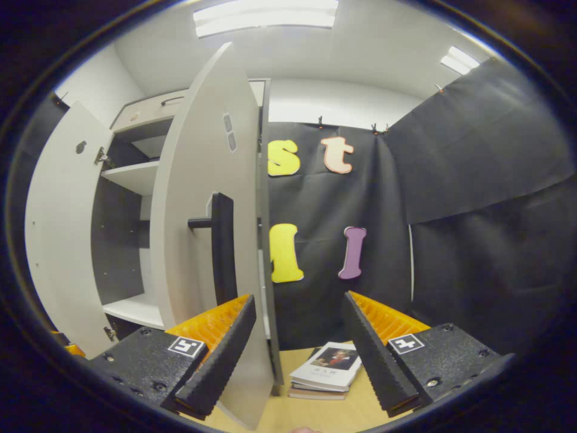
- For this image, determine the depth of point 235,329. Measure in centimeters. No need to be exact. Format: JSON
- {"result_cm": 9}
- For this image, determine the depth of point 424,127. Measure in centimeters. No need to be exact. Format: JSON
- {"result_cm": 71}
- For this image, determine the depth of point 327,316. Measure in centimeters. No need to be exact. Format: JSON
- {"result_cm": 82}
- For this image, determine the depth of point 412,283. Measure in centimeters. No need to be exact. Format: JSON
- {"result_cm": 82}
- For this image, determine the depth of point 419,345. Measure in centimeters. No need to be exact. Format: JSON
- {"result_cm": 5}
